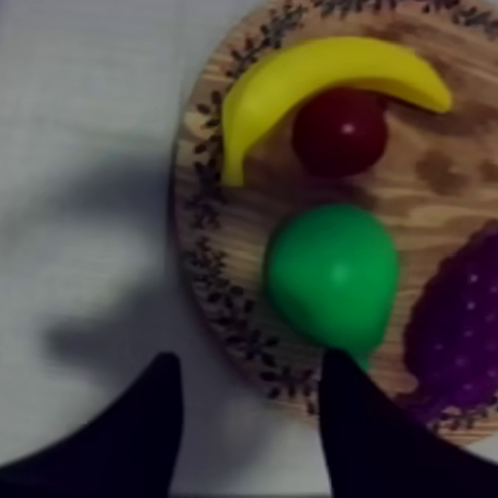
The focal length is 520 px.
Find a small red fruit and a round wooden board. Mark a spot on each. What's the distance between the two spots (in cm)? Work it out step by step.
Small red fruit: pixel (338, 135), depth ~ 24.6 cm
Round wooden board: pixel (496, 162), depth ~ 30.4 cm
Gap across the image ~ 11.0 cm
Depth gap = 30.4 - 24.6 = 5.8 cm
Distance = sqrt(gap across the image**2 + depth gap**2) = sqrt(11.0**2 + 5.8**2) = 12.4 cm
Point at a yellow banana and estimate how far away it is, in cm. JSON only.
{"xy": [372, 64], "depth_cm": 25.4}
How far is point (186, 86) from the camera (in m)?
0.272
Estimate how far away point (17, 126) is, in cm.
25.5
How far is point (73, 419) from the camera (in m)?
0.253
